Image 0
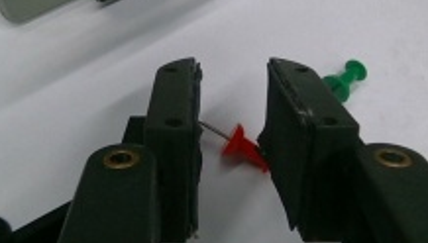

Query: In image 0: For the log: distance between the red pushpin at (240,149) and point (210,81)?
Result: Straight line: 22 mm.
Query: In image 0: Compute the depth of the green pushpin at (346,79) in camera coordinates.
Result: Looks like 124 mm.
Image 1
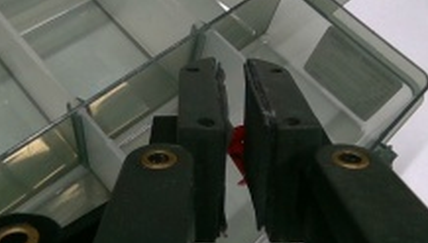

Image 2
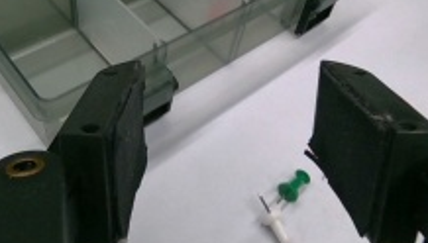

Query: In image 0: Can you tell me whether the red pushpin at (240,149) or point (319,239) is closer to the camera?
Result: That's point (319,239).
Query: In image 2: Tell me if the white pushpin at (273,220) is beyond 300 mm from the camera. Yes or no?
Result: No
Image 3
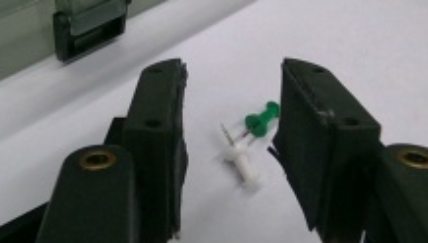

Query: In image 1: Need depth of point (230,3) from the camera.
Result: Close to 196 mm.
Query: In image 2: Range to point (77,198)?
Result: Roughly 77 mm.
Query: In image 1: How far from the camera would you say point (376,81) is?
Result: It's 161 mm away.
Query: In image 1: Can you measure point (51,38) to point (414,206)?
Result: Close to 155 mm.
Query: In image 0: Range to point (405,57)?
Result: Roughly 139 mm from the viewpoint.
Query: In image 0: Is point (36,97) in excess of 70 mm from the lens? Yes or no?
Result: Yes
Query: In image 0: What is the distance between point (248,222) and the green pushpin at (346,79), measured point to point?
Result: approx 51 mm
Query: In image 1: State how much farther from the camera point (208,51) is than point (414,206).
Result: About 81 mm.
